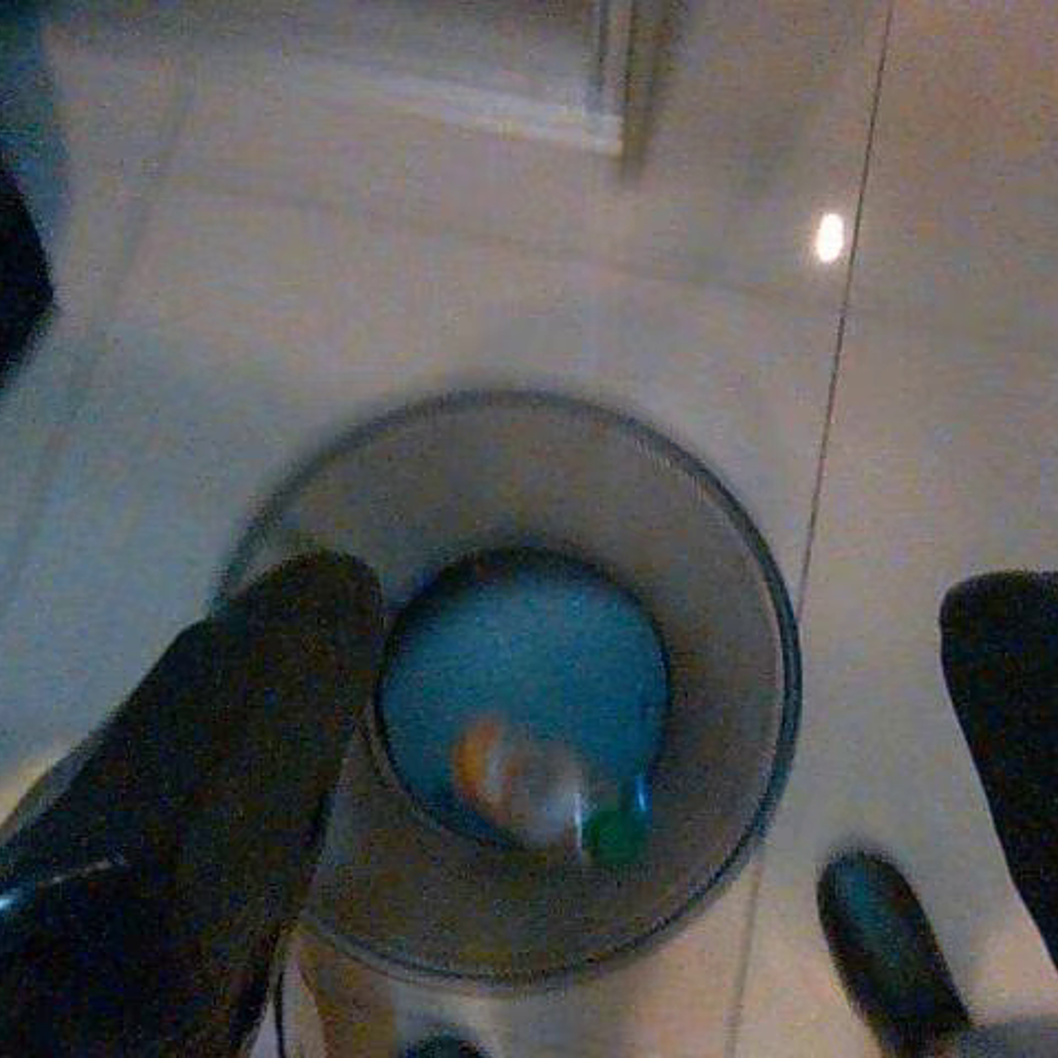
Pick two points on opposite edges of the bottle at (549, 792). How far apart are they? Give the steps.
Physical size ≈ 6.5 cm
Edge pixels: (527, 848), (567, 750)
Apparent size = √((567 − 527)² + (848 − 750)²) = 106 px
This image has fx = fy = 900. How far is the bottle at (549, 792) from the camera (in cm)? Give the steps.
Depth = focal length × physical size / apparent size = 900 × 6.5 / 106 = 55.2 cm
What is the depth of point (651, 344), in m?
0.66
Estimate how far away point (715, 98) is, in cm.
70.0
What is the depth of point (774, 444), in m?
0.65
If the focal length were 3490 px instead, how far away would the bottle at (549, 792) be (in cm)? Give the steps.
Depth = focal length × physical size / apparent size = 3490 × 6.5 / 106 = 214.0 cm
